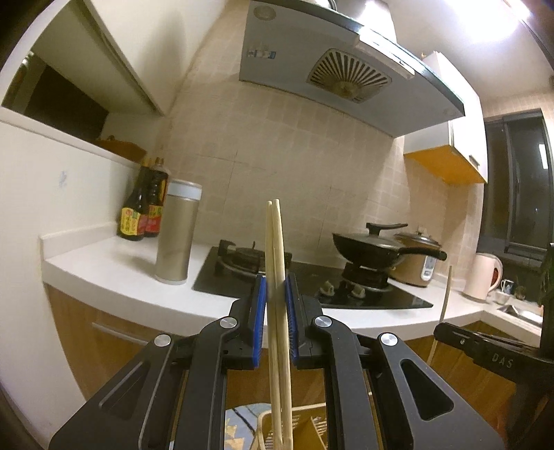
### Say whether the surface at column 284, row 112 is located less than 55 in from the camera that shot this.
Yep

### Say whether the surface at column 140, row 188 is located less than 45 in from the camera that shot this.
Yep

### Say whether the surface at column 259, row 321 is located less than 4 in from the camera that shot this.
Yep

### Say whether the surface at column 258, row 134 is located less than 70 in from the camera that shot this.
Yep

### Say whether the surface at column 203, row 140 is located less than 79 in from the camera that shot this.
Yep

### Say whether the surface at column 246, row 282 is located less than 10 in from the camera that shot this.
Nope

